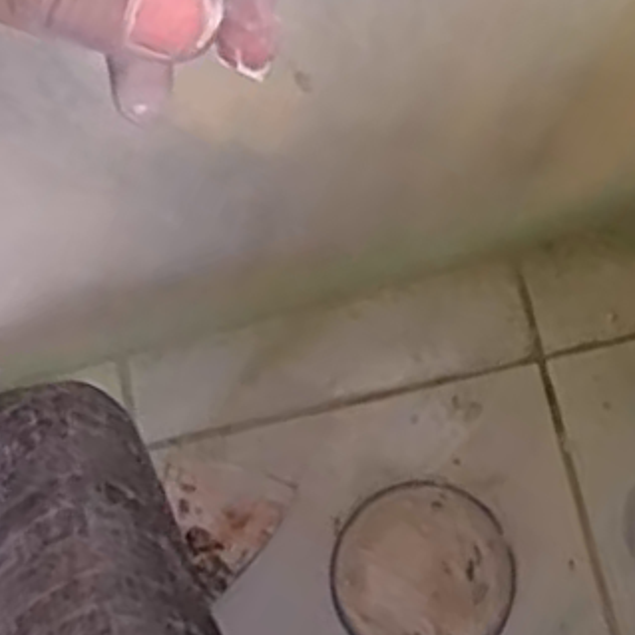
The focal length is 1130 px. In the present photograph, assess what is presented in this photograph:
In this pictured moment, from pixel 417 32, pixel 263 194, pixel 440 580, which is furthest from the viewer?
pixel 440 580

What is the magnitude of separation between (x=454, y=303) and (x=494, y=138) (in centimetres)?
27.3

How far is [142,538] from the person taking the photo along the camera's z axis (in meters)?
0.575

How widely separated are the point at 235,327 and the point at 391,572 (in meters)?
0.204

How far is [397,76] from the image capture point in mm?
469

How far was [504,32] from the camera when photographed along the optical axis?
0.455 metres

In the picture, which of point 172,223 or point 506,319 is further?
point 506,319

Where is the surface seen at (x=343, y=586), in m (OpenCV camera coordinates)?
(0.018, 0.186, 0.803)

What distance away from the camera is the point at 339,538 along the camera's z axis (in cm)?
81.1

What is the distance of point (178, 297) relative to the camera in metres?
0.725

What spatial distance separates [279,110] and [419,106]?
0.069 meters

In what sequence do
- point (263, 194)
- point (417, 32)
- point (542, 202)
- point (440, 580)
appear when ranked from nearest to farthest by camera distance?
1. point (417, 32)
2. point (263, 194)
3. point (542, 202)
4. point (440, 580)

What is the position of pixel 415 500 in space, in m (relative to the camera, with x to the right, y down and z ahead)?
(0.069, 0.129, 0.812)

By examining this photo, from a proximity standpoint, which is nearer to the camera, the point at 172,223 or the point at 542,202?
the point at 172,223

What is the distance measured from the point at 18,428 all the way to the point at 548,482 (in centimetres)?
38.3

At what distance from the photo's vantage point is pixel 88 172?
1.621 ft

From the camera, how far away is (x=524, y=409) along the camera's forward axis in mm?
818

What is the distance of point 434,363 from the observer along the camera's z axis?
0.833 m

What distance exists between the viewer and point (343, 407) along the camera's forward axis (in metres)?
0.826

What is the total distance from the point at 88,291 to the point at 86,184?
15.6 centimetres

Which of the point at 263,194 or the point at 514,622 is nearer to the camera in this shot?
the point at 263,194

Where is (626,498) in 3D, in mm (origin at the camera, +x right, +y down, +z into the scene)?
(219, 128, 812)

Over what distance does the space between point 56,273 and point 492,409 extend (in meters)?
0.349
